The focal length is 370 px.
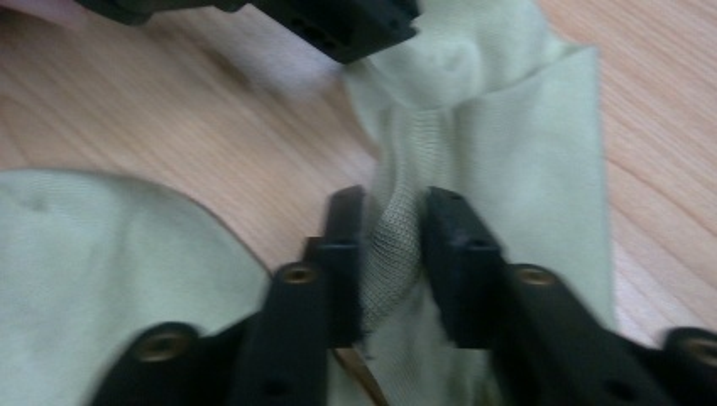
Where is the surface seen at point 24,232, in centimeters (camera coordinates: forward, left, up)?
(10.3, 9.4, -0.9)

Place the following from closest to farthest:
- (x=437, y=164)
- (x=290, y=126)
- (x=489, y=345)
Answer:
(x=489, y=345)
(x=437, y=164)
(x=290, y=126)

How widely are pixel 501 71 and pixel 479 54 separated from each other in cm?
1.0

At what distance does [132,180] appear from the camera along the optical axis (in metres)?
0.115

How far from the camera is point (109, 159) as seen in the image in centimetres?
11.6

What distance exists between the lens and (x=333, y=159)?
11.9cm

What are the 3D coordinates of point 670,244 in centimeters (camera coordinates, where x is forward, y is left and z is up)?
(11.6, -9.9, -1.3)

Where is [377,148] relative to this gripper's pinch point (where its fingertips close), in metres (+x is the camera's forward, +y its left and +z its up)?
(0.008, 0.002, 0.024)

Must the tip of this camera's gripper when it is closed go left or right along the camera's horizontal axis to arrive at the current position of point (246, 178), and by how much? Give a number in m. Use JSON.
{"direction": "left", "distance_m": 0.044}

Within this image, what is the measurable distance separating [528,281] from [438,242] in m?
0.020

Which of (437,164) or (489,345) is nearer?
(489,345)

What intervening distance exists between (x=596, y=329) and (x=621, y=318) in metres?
0.069

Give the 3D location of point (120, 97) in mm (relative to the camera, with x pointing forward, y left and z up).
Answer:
(122, 79, 35)

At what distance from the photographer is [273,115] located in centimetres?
12.2

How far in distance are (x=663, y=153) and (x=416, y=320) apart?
0.106 metres

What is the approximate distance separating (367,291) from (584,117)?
0.075 m

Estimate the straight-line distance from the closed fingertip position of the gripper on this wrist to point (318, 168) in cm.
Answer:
2.8

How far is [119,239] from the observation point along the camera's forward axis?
0.293 feet

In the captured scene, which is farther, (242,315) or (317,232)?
(317,232)

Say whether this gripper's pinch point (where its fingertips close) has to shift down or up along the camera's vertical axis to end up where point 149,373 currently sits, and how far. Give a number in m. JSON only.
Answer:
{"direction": "down", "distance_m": 0.018}

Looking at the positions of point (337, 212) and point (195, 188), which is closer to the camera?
point (337, 212)

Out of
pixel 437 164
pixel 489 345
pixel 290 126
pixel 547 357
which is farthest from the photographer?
pixel 290 126

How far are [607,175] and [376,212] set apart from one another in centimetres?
8.4

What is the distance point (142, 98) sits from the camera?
0.122 m

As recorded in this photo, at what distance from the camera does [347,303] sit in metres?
0.075

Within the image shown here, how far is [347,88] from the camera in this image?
12.5 cm

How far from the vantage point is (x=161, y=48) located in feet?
0.416
